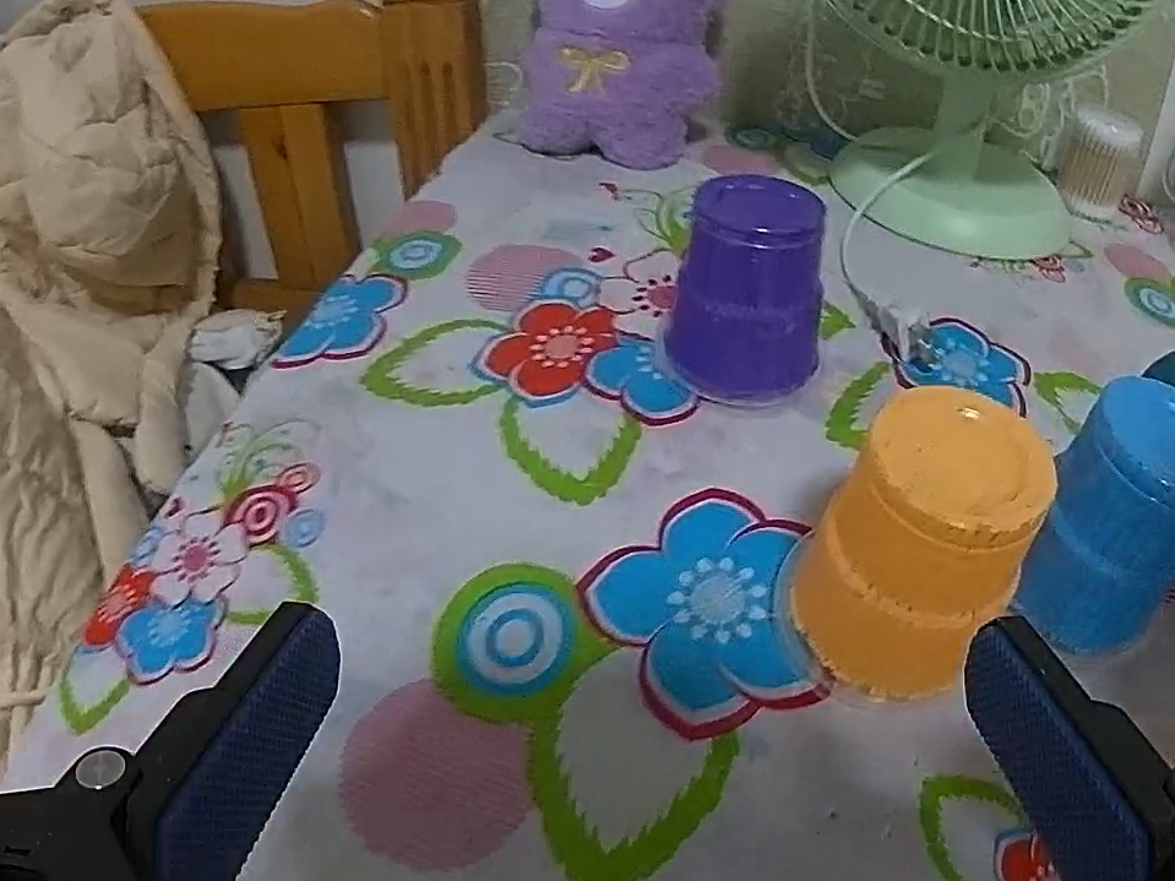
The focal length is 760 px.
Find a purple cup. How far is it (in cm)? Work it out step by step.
Location: (745, 315)
Endpoints: (737, 403), (752, 175)
Size in the image = √((752 - 737)² + (403 - 175)²) = 228 px
Actual size ≈ 9.3 cm
Distance from the camera = focal length × actual size / size in the image = 760 × 9.3 / 228 = 31.0 cm
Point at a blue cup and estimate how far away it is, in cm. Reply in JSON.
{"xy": [1153, 465], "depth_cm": 17.7}
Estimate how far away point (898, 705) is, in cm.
21.0
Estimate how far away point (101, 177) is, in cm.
43.7
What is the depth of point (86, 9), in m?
0.48
